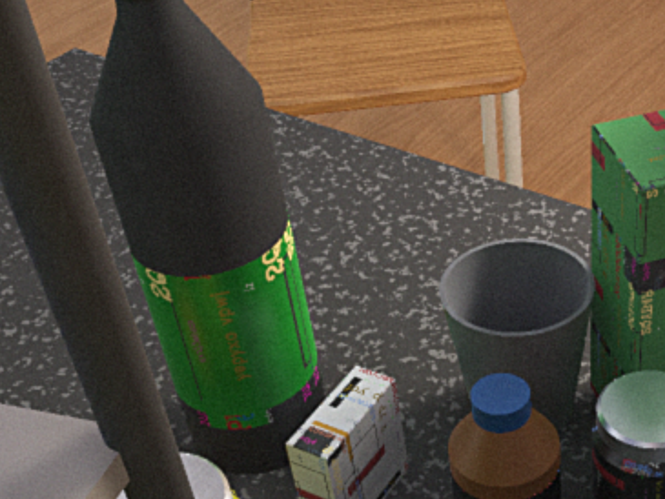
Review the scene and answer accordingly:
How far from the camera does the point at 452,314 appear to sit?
64.4cm

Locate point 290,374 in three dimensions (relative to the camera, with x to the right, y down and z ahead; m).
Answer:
(-0.024, 0.074, 0.673)

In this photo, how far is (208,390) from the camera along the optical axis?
2.186 feet

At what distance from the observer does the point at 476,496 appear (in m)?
0.568

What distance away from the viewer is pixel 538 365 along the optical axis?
0.638m

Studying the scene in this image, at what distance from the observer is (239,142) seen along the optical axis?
58.3 cm

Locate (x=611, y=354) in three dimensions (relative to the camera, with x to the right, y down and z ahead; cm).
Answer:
(16.6, 6.2, 65.9)

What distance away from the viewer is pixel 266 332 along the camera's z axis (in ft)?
2.122

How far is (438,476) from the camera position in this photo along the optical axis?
0.679 m

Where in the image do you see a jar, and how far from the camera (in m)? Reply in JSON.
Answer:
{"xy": [638, 465], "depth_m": 0.554}

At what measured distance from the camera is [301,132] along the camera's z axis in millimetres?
1033

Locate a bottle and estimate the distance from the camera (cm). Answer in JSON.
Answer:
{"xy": [204, 219], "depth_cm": 59.4}
